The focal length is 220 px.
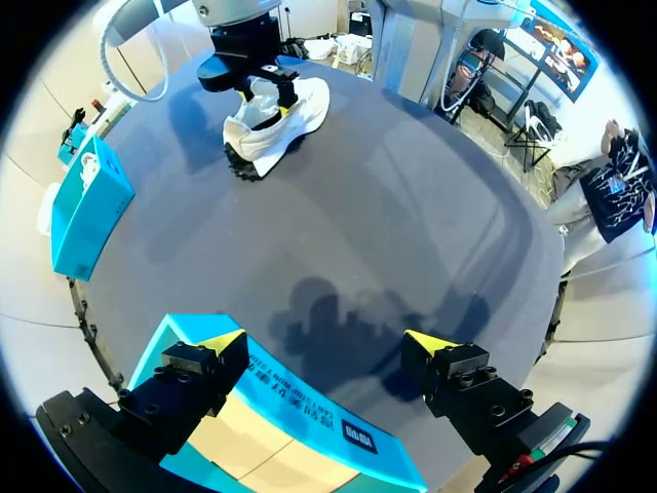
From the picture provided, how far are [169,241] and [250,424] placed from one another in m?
0.363

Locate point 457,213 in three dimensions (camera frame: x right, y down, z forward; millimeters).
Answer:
(247, -73, 352)

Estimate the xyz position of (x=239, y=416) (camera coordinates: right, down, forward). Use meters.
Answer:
(-0.143, 0.272, 0.260)

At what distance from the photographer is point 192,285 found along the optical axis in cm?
32.1

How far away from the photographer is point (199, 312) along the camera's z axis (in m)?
0.309

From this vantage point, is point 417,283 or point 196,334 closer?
point 196,334

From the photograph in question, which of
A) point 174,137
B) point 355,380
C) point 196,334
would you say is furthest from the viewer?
point 174,137

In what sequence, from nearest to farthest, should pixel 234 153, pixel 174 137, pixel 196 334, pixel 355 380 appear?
pixel 196 334 → pixel 355 380 → pixel 234 153 → pixel 174 137

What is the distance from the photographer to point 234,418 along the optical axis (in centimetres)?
25.8

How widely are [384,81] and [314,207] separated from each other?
757 millimetres

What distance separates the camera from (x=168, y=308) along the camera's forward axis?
1.014 feet

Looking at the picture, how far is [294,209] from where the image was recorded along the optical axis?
354 millimetres

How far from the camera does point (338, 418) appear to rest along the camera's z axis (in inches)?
8.90

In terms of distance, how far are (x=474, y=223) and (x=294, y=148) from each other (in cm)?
38.3

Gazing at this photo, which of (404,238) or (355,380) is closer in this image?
(355,380)

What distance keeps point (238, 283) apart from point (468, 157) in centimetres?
54.5

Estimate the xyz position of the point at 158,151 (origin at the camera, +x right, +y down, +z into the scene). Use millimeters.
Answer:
(-453, -270, 408)

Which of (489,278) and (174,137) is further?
(174,137)

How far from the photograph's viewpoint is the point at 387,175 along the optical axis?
0.371 meters

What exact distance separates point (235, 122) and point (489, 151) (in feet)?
6.650

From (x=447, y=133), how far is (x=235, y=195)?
0.494 m

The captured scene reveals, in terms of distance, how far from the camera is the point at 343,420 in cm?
22.7

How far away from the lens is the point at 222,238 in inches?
13.46
